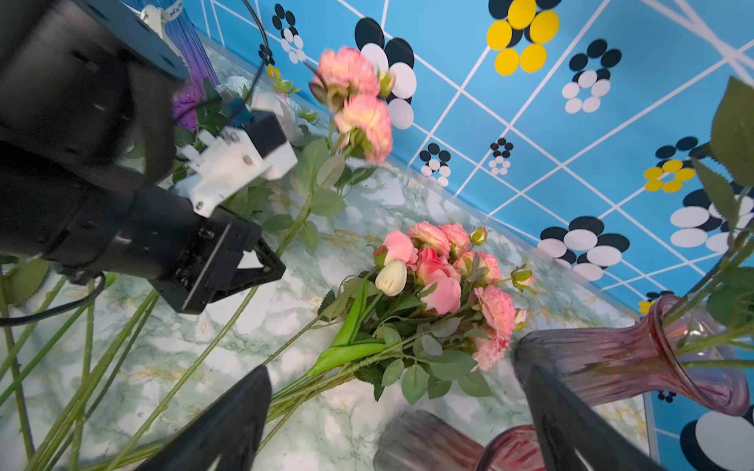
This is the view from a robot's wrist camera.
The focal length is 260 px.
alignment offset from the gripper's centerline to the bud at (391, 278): Left 2 mm / down 114 mm.
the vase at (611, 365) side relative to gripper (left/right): Right.
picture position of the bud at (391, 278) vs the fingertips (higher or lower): Higher.
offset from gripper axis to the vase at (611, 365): Right 245 mm / down 173 mm.
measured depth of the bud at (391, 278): 337 mm.
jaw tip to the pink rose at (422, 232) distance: 341 mm.
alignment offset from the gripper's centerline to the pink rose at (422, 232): Right 48 mm / down 107 mm.
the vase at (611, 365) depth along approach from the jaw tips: 142 mm.
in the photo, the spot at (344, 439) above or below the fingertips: Below.
